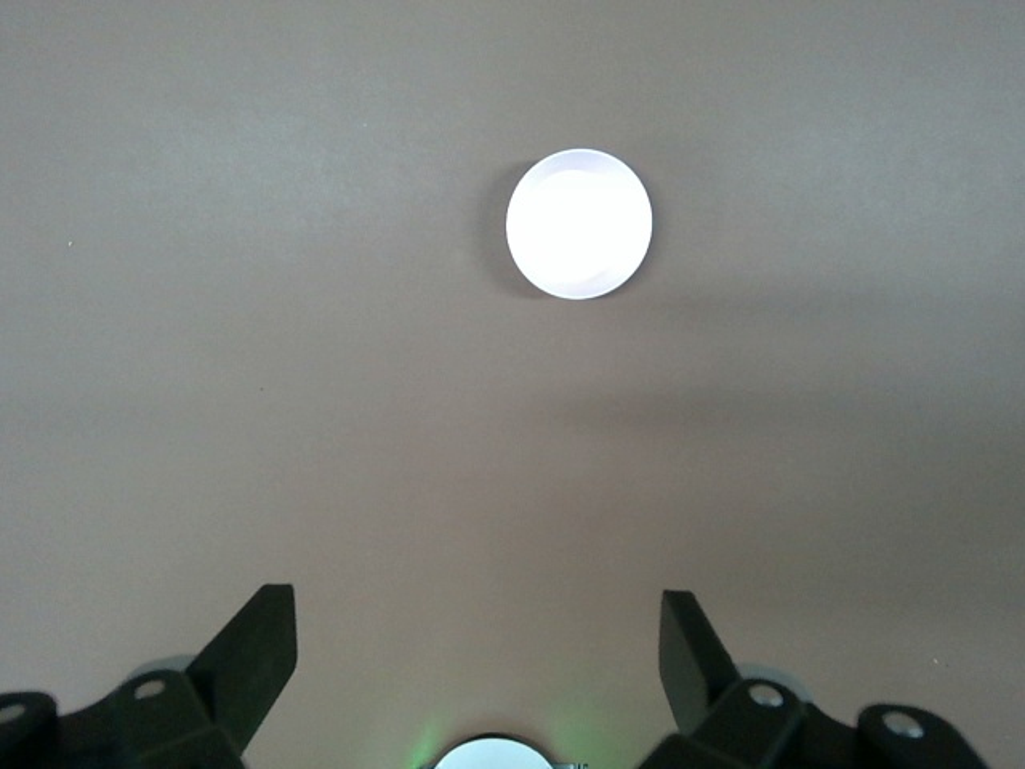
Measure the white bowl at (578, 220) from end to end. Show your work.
True size ≈ 12.4 cm
Opposite edges: (578, 149), (578, 298)
Size in pixels = 298 - 149 = 149 px
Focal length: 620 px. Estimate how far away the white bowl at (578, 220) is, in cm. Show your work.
Depth = focal length × true size / size in pixels = 620 × 12.4 / 149 = 51.6 cm
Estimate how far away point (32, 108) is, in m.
0.523
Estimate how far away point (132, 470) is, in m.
0.605
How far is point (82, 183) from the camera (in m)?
0.539
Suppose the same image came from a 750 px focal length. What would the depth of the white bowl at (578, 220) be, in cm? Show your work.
Depth = focal length × true size / size in pixels = 750 × 12.4 / 149 = 62.4 cm
